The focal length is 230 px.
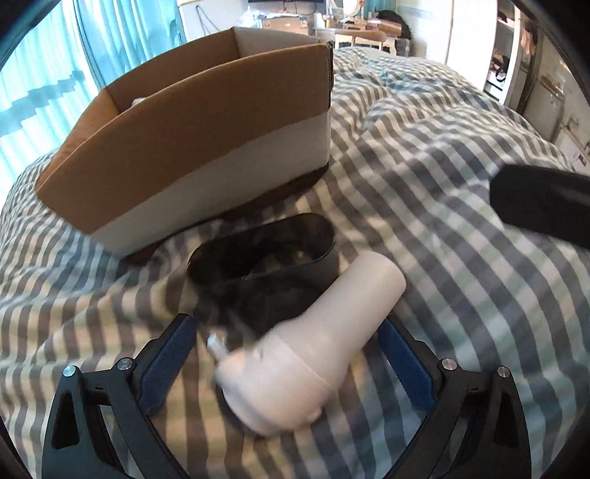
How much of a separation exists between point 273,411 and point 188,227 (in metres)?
0.12

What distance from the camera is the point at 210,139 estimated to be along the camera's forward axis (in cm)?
9.9

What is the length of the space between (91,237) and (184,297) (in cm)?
8.9

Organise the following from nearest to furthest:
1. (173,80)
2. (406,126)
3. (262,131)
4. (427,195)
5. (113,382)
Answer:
1. (113,382)
2. (262,131)
3. (427,195)
4. (406,126)
5. (173,80)

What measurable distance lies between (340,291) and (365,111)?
212mm

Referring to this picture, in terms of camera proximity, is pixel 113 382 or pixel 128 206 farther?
pixel 128 206

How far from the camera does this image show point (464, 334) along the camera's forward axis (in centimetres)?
7.7

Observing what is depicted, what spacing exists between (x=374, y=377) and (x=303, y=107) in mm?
143

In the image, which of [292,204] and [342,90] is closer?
[292,204]

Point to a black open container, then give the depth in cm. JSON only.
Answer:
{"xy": [262, 254], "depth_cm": 14.0}

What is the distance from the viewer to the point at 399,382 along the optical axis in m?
0.09

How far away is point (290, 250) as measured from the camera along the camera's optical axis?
142 mm

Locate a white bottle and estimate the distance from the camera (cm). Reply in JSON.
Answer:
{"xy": [313, 350], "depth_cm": 8.2}

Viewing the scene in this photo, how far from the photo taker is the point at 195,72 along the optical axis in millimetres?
204

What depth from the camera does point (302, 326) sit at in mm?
90

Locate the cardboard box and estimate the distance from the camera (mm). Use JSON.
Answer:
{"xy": [207, 147], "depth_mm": 102}

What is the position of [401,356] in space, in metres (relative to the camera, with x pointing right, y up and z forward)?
(0.049, -0.044, 0.080)

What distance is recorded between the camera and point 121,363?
0.06 meters

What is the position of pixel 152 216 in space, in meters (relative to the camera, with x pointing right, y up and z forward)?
(-0.084, 0.023, 0.124)

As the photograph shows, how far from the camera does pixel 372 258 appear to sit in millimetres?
103
